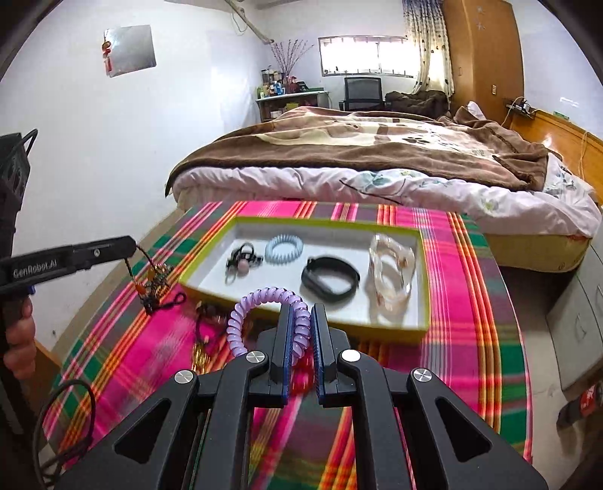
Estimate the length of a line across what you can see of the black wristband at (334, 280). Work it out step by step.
True span ≈ 6.5 cm
Opposite edges: (305, 266), (355, 291)
Apparent span = sqrt((355 - 305)^2 + (291 - 266)^2) = 56 px
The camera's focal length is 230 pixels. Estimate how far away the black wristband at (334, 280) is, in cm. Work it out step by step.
Distance = focal length * true span / apparent span = 230 * 6.5 / 56 = 26.7 cm
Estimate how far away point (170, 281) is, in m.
0.307
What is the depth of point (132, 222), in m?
1.182
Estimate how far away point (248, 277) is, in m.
0.293
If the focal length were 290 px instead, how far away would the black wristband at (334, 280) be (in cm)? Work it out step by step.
Distance = focal length * true span / apparent span = 290 * 6.5 / 56 = 33.7 cm
